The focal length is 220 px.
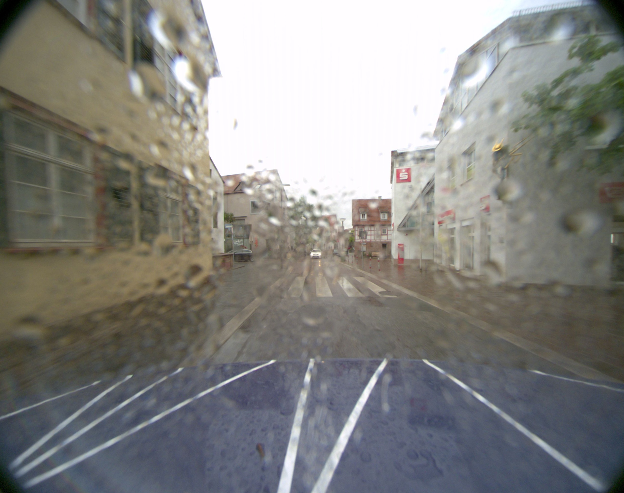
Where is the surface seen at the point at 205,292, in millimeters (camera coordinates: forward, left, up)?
(6241, 3061, -1248)

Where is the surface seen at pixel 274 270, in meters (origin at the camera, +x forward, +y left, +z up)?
(15.39, 2.72, -1.51)

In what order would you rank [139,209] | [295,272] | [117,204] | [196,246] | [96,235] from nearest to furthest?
[96,235] < [117,204] < [139,209] < [196,246] < [295,272]

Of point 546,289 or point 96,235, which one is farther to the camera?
point 546,289

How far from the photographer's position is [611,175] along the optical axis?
5.79m

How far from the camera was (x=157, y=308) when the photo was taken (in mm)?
4350

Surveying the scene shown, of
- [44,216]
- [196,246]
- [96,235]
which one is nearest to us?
[44,216]

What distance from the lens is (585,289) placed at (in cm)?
730

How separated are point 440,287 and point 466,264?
13.0 ft

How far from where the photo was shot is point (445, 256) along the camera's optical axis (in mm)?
13790

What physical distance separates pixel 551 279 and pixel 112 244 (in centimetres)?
1206

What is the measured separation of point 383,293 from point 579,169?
24.8 ft

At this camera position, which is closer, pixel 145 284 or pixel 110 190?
pixel 110 190

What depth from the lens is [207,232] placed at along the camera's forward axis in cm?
648

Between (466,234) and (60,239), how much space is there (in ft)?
46.7

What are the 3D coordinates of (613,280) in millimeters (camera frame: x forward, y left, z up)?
(7129, -9769, -1016)

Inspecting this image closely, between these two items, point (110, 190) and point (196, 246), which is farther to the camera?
point (196, 246)

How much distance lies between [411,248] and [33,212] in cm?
2048

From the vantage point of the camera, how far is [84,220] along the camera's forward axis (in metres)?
3.17

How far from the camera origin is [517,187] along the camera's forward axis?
25.0 feet

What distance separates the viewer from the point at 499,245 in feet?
27.1

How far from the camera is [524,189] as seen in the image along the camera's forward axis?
7.58m

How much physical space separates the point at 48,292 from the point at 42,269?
11.2 inches
